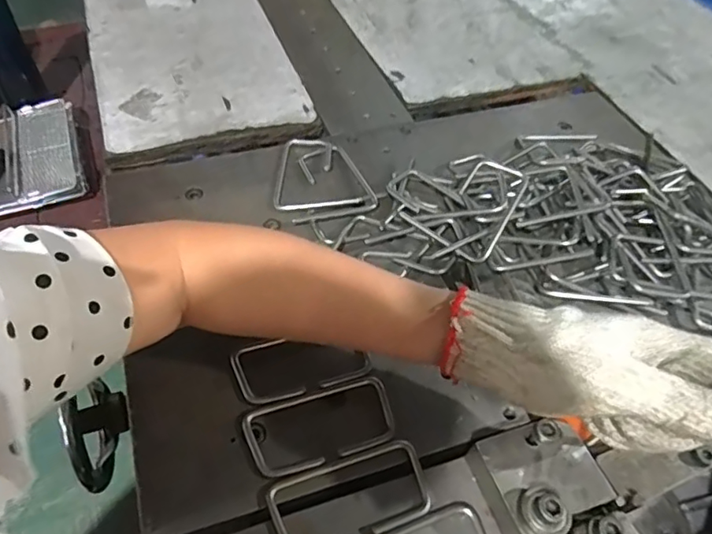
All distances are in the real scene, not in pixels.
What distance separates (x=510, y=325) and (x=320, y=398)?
0.155 meters

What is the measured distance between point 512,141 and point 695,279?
22.9 centimetres

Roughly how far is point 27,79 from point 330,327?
3.211 feet

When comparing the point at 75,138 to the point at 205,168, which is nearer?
the point at 205,168

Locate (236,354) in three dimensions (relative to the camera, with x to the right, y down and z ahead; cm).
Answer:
(-9.3, 6.8, 41.0)

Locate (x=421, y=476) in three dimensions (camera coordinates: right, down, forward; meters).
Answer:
(0.044, 0.143, 0.368)

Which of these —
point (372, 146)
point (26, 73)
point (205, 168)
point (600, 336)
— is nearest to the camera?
point (600, 336)

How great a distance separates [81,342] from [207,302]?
87 millimetres

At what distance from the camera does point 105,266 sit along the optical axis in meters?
0.301

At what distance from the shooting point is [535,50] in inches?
29.07

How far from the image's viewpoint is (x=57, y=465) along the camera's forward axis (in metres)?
1.122

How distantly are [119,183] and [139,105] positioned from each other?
0.393 feet

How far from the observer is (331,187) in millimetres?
539

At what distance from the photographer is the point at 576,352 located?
11.24 inches

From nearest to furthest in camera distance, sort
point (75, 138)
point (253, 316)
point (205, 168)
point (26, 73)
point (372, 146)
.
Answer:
point (253, 316)
point (205, 168)
point (372, 146)
point (75, 138)
point (26, 73)

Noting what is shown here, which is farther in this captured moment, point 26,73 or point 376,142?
point 26,73

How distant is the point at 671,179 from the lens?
0.536 metres

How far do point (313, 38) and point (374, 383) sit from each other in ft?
1.671

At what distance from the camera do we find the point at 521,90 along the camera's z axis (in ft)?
2.258

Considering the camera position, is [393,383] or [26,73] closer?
[393,383]

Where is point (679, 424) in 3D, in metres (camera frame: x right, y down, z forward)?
(0.155, 0.076, 0.267)

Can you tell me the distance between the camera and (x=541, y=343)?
11.68 inches

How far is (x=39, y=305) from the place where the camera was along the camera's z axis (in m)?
0.257
